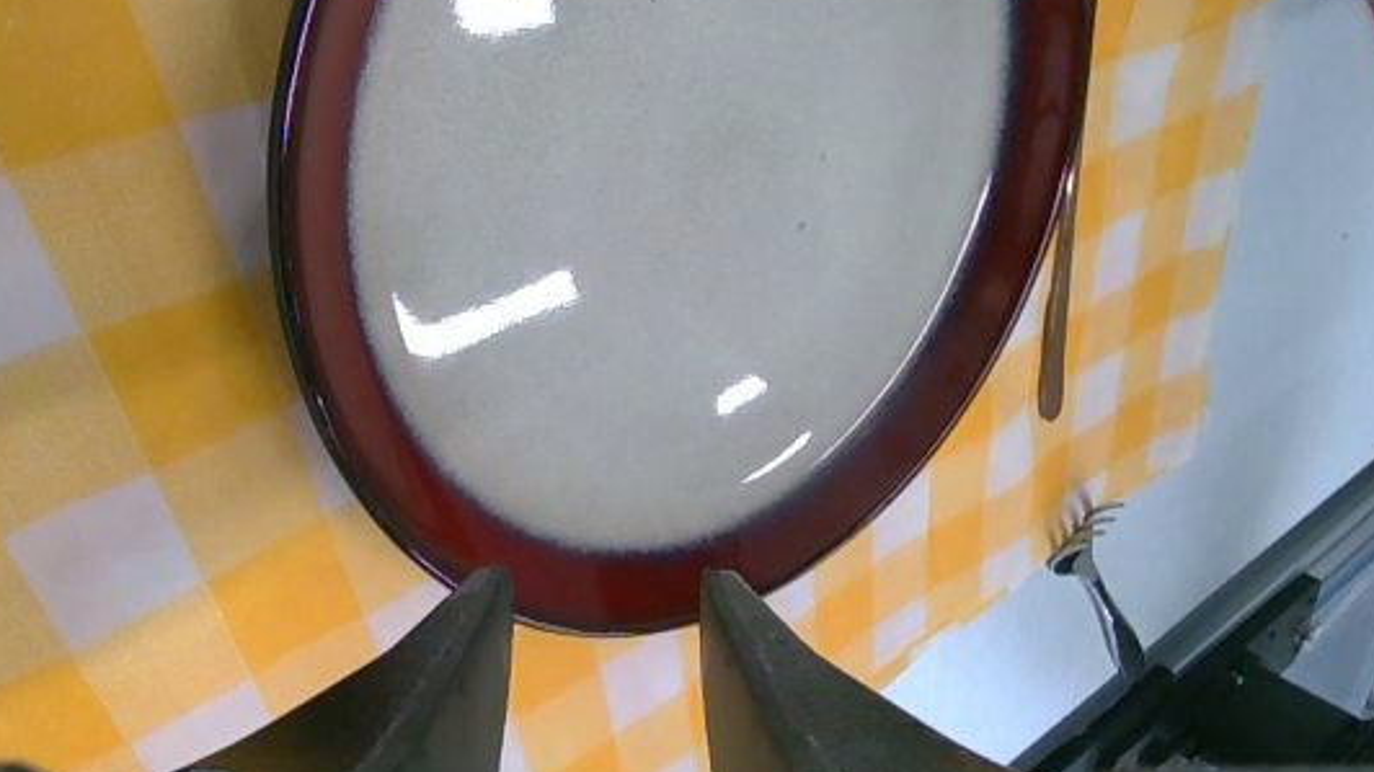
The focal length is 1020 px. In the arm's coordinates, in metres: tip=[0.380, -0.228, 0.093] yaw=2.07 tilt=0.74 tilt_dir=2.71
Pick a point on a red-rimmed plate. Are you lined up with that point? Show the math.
Red-rimmed plate: pixel (672, 140)
Spot straight below the gripper: (421, 448)
Error right in the picture ≈ 0.059 m
Error up in the picture ≈ 0.050 m
Picture right, in the arm's axes = (cos(yaw), sin(yaw)) = (cos(2.07), sin(2.07)) = (-0.479, 0.878)
Picture up, in the arm's axes = (-sin(yaw), cos(yaw)) = (-0.878, -0.479)
Move = error right · picture right + error up · picture up = 0.059 · (-0.479, 0.878) + 0.050 · (-0.878, -0.479) = (-0.072, 0.028) m
Goal = tip + move = (0.380, -0.228) + (-0.072, 0.028) = (0.308, -0.200) m
Length of the move = √((-0.072)² + 0.028²) = 0.077 m
Lined up (within 0.02 m)? 0.077 ≥ 0.02, so no
